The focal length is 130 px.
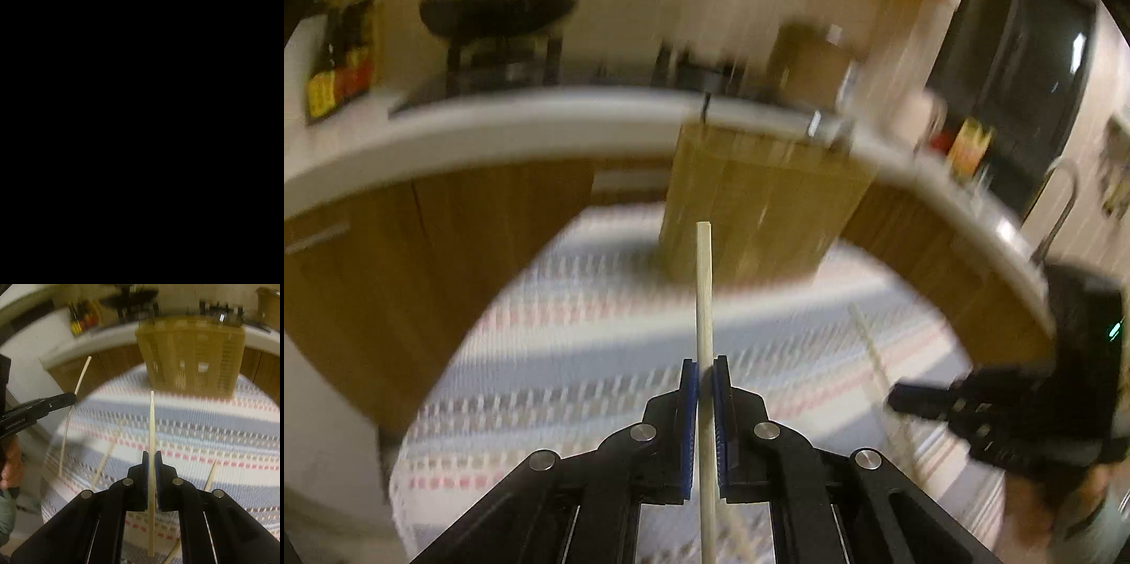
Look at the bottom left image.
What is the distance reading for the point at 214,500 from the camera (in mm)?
56

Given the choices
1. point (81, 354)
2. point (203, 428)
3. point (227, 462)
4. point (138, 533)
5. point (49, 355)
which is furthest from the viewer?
point (49, 355)

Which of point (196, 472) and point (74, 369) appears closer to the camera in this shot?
point (196, 472)

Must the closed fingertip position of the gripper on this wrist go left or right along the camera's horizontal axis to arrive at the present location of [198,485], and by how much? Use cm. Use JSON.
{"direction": "right", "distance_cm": 6.6}

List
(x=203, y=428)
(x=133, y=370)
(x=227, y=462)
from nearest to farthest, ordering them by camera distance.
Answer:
1. (x=227, y=462)
2. (x=203, y=428)
3. (x=133, y=370)

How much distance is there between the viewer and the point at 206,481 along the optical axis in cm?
15.6

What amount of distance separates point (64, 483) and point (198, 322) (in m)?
0.398

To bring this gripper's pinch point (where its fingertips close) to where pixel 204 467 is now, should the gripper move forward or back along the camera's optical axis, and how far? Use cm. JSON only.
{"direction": "forward", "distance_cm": 3.9}

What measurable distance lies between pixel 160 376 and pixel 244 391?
7.39 inches

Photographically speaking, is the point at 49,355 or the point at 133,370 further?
the point at 49,355

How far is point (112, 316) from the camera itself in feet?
2.421

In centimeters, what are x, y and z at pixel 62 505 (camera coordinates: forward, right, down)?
(18.6, -15.5, 15.5)

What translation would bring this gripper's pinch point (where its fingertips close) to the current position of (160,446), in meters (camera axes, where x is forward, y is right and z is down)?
(0.081, 0.020, -0.001)

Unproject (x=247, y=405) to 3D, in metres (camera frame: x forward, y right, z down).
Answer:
(0.192, 0.206, -0.037)

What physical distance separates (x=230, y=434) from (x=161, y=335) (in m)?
0.193

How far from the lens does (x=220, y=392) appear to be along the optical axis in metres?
0.205

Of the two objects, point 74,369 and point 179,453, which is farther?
point 74,369

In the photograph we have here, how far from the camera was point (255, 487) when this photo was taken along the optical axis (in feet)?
0.390

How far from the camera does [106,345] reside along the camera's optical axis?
0.389 meters

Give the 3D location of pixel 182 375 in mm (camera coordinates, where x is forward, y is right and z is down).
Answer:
(215, 74, -86)

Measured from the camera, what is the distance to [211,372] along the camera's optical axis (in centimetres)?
18.0

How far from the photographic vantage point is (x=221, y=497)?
5.7 cm

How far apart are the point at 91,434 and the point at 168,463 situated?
0.173m

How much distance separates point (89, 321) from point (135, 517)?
1.003 meters

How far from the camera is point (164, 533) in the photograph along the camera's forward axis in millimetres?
128

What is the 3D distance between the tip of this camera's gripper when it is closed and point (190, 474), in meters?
0.078

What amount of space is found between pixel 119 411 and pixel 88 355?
0.334 m
